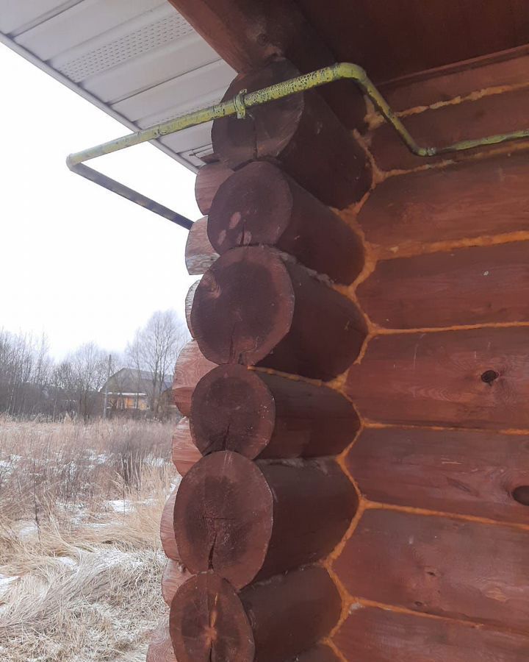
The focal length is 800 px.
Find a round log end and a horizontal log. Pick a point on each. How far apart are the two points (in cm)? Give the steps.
Round log end: pixel (224, 517), depth ≈ 166.5 cm
Horizontal log: pixel (259, 515), depth ≈ 163.5 cm
Gap in the image plane ≈ 7.4 cm
Depth gap = 166.5 - 163.5 = 3.0 cm
Straight-line distance = sqrt(gap in the image plane^2 + depth gap^2) = sqrt(7.4^2 + 3.0^2) = 8.0 cm
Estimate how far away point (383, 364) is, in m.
1.985
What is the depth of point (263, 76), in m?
1.883
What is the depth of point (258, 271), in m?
1.767
